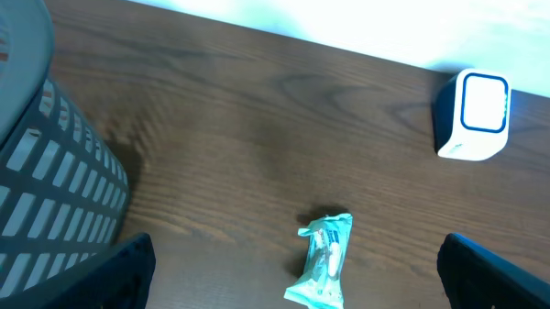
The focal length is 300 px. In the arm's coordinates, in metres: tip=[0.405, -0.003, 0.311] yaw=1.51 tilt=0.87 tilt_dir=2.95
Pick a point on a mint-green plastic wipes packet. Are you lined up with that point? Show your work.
Mint-green plastic wipes packet: at (316, 290)
Going straight down, the gripper lands at: (256, 265)
Offset right in the image ≈ 0.071 m
Offset up in the image ≈ -0.028 m
Image right, in the arm's axes = (cos(yaw), sin(yaw)) = (cos(1.51), sin(1.51)) = (0.061, 0.998)
Image up, in the arm's axes = (-sin(yaw), cos(yaw)) = (-0.998, 0.061)
Move = offset right × image right + offset up × image up = 0.071 × (0.061, 0.998) + (-0.028) × (-0.998, 0.061) = (0.032, 0.069) m
Target = tip + move = (0.405, -0.003) + (0.032, 0.069) = (0.437, 0.066) m
Distance to move = √(0.032² + 0.069²) = 0.076 m
Lined up (within 0.02 m)? 0.076 ≥ 0.02, so no
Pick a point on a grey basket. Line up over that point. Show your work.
Grey basket: at (64, 181)
Going straight down, the gripper lands at: (256, 265)
Offset right in the image ≈ -0.156 m
Offset up in the image ≈ 0.054 m
Image right, in the arm's axes = (cos(yaw), sin(yaw)) = (cos(1.51), sin(1.51)) = (0.061, 0.998)
Image up, in the arm's axes = (-sin(yaw), cos(yaw)) = (-0.998, 0.061)
Move = offset right × image right + offset up × image up = -0.156 × (0.061, 0.998) + 0.054 × (-0.998, 0.061) = (-0.063, -0.152) m
Target = tip + move = (0.405, -0.003) + (-0.063, -0.152) = (0.342, -0.155) m
Distance to move = √((-0.063)² + (-0.152)²) = 0.165 m
Already lined up (within 0.02 m)? 0.165 ≥ 0.02, so no
